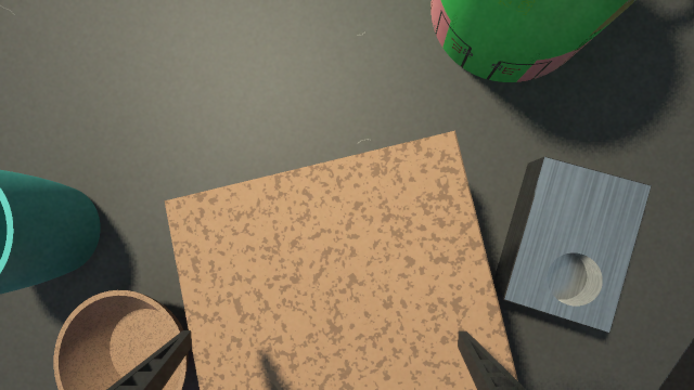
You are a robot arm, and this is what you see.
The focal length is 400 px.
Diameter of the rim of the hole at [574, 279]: 3 centimeters
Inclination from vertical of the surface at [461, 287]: 90°
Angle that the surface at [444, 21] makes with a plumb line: 0°
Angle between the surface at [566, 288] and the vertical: 90°
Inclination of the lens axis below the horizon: 83°
